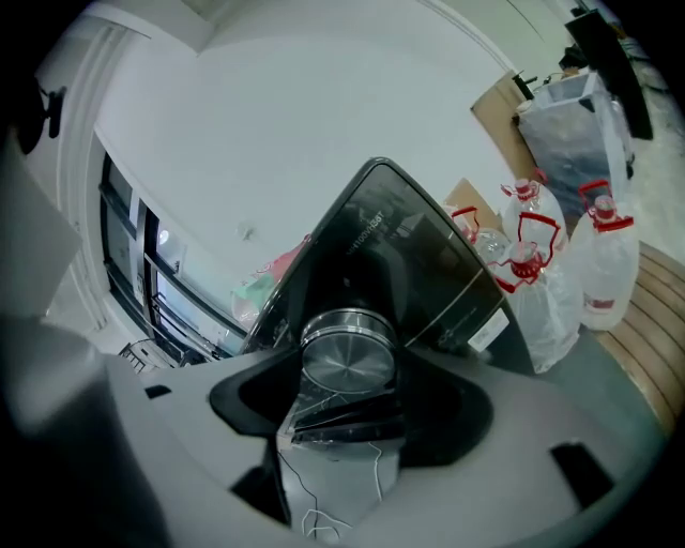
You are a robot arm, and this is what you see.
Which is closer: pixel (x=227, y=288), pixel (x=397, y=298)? pixel (x=397, y=298)
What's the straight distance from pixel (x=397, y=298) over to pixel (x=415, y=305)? around 0.013 m
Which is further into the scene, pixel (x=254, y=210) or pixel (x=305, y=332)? pixel (x=254, y=210)
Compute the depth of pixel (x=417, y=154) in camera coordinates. around 0.654 m
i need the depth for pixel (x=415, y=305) around 0.093 m
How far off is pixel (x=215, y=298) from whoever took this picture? around 1.194 m
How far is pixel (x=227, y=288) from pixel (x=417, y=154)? around 1.588 m
